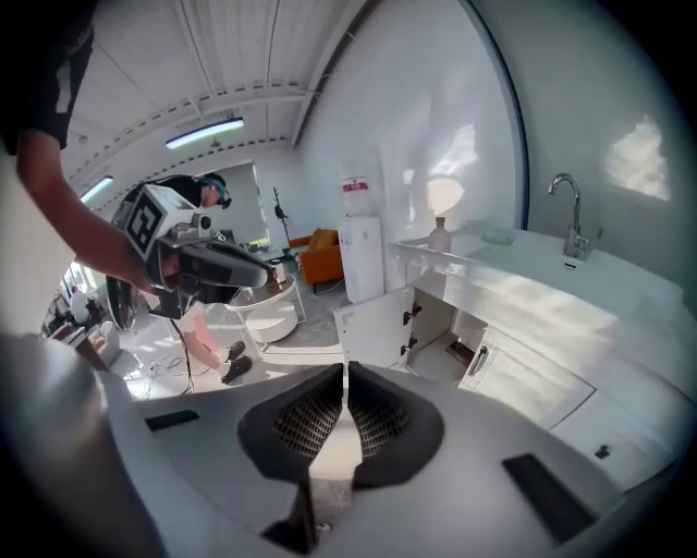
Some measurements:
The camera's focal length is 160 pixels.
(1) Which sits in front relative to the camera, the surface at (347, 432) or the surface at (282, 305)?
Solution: the surface at (347, 432)
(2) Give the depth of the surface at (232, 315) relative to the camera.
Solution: about 1.76 meters
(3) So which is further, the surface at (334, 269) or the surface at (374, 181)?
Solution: the surface at (334, 269)
